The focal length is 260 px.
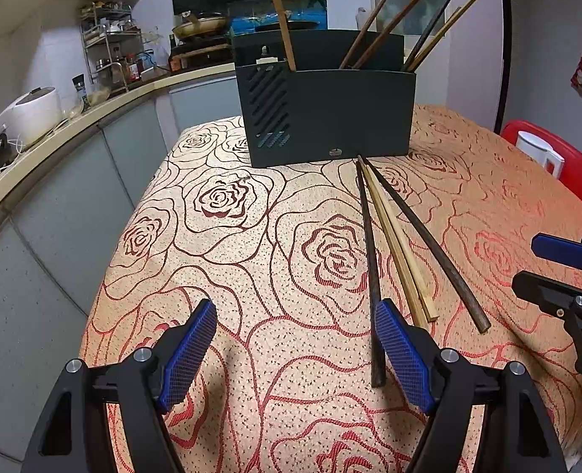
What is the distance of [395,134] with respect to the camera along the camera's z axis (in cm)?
29.4

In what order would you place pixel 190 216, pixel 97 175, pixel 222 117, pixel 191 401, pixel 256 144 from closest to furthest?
pixel 191 401 → pixel 190 216 → pixel 256 144 → pixel 97 175 → pixel 222 117

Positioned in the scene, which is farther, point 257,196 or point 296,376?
point 257,196

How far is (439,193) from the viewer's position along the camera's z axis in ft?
0.793

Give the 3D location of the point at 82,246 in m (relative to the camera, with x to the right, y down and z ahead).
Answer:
(-0.541, 0.025, 0.513)

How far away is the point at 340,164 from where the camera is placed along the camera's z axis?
0.302m

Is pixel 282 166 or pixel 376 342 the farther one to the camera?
pixel 282 166

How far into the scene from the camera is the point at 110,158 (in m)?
0.657

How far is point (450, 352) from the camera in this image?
7.1 cm

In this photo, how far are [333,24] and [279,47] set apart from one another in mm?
1495

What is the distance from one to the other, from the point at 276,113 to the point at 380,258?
19.3 centimetres

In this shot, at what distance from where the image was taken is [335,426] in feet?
0.337

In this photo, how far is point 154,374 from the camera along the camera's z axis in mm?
67

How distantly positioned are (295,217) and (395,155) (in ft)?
0.600

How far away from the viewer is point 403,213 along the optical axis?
0.730ft

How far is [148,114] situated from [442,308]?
3.893 feet

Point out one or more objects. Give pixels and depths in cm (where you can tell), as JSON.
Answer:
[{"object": "rice cooker", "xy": [31, 114]}, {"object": "red chair", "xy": [577, 177]}, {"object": "kitchen counter", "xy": [47, 145]}, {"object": "rose-patterned tablecloth", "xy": [252, 253], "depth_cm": 20.1}, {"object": "dark utensil holder", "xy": [328, 114], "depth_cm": 27.2}, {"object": "white kettle", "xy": [539, 156]}]

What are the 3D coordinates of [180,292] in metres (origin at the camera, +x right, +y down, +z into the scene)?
(-0.081, 0.041, 0.176)
